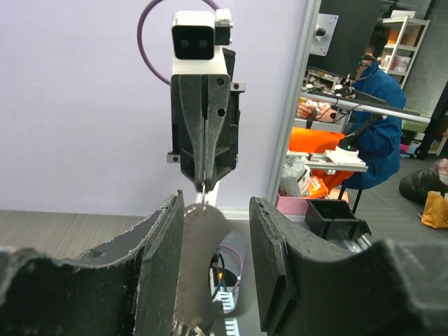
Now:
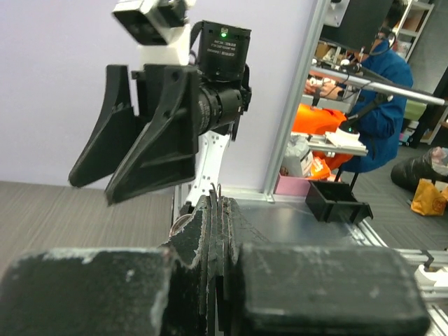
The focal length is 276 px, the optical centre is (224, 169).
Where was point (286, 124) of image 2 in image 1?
[281, 147]
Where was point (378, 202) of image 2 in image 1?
[387, 216]
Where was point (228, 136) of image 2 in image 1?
hidden
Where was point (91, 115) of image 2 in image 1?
[100, 147]
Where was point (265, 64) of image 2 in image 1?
[258, 94]
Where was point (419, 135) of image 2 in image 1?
[426, 146]
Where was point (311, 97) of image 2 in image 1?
[305, 120]
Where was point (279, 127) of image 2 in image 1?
[275, 151]
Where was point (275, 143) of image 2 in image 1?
[272, 166]
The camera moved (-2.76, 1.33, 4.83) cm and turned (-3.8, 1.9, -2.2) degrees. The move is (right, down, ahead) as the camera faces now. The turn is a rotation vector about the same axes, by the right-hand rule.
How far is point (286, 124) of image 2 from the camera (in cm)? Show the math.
Same point in image 1: (281, 147)
Lens distortion: small
With the camera's turn undone = (281, 147) rotated by (3.8, -1.9, 2.2) degrees = (273, 131)
Disparity in x = 273 - 286 = -13 px
Pixels from centre = 273 - 224 = 49 px
Depth = (focal length × move right - pixels from centre × move ahead) / disparity = (276 × (-2.76) - 49 × 4.83) / (-13) = (-761.76 - 236.67) / (-13) = -998.43 / (-13) = 76.8 cm
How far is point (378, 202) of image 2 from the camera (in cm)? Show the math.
Same point in image 1: (387, 216)
Lens distortion: small
With the camera's turn undone = (387, 216) rotated by (3.8, -1.9, 2.2) degrees = (372, 203)
Disparity in x = 372 - 378 = -6 px, too small to triangulate
Depth ≈ 264.6 cm
